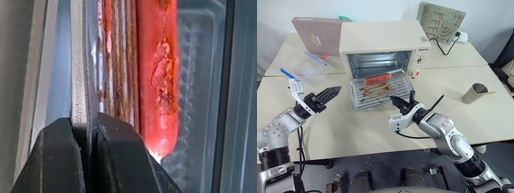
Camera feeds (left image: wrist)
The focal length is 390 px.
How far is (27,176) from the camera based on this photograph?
0.220 ft

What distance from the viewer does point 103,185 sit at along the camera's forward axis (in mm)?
70

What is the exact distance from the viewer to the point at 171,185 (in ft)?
0.23

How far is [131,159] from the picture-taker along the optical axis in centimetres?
7.2

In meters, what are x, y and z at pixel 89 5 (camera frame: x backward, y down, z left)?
(-0.082, -0.019, 0.008)

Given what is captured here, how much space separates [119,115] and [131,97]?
14mm

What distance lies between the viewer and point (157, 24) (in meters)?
0.15

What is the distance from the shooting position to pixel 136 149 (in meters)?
0.07

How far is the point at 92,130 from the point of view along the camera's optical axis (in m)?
0.08

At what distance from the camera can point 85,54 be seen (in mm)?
80

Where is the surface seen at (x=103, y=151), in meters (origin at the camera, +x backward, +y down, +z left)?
(-0.074, 0.010, 0.005)

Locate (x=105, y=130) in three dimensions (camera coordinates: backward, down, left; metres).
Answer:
(-0.079, 0.007, 0.005)

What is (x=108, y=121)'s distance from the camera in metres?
0.08

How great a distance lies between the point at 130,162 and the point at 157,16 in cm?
8.7
